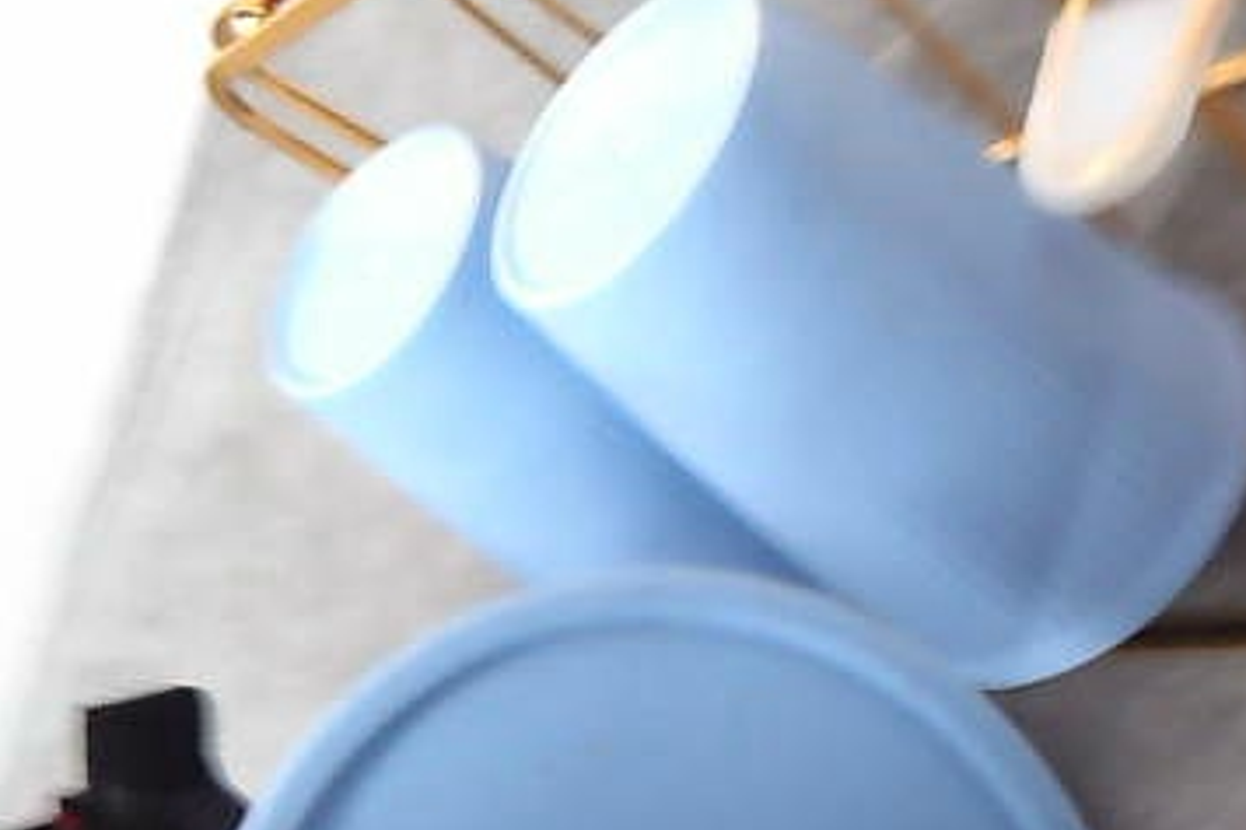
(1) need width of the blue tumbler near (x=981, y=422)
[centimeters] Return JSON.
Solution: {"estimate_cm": 6.5}
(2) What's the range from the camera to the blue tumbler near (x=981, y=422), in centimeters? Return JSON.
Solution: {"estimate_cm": 23.1}
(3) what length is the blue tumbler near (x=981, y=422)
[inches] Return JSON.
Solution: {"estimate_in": 4.9}
